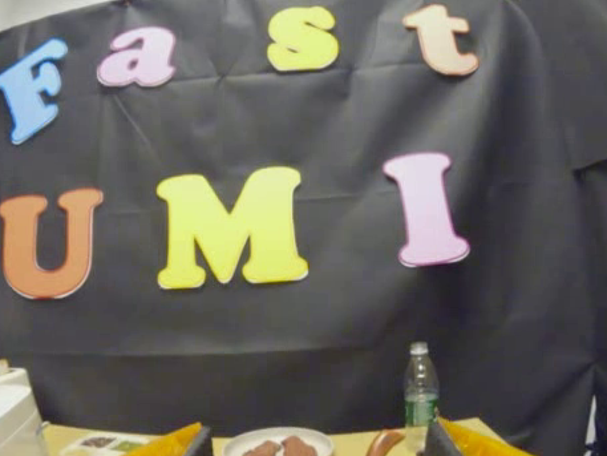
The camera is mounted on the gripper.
1. I need to know: is the surface at column 517, row 423 over 200 cm from the camera? Reply YES or NO.
NO
2. The surface at column 395, row 182 from the surface at column 392, row 120, distance? (Unit: centimetres) No need to be exact.
18
3. Could you estimate how far the surface at column 395, row 182 is from the camera? (Unit: centimetres) No need to be exact.
97
4. does the surface at column 177, row 150 sit further than 50 cm away from the lens
Reply YES or NO.
YES
5. Say the depth of the surface at column 381, row 416. (Unit: centimetres) No need to be exact.
88
